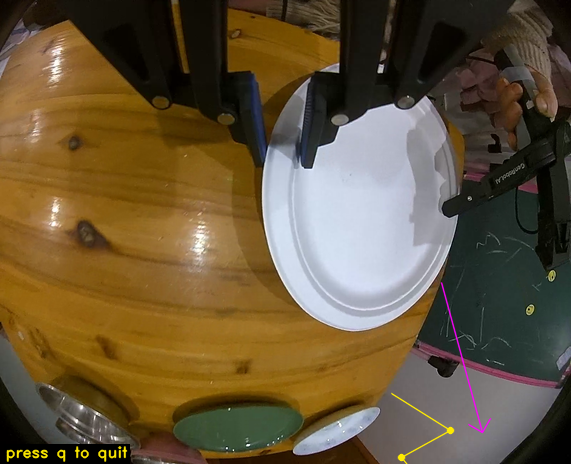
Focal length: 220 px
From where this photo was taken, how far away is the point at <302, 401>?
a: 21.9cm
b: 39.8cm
a: 21.9cm
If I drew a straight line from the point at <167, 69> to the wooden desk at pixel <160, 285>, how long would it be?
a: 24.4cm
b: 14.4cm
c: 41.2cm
b: 14.4cm
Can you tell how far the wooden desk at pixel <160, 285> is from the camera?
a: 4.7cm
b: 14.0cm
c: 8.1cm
b: 14.0cm
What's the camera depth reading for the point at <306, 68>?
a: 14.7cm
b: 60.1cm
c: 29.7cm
a: 14.7cm
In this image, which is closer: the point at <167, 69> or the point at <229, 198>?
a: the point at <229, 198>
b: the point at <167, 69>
b: the point at <167, 69>
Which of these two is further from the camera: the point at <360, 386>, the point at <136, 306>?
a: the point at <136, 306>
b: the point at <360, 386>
b: the point at <360, 386>
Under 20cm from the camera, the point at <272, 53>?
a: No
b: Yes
b: Yes
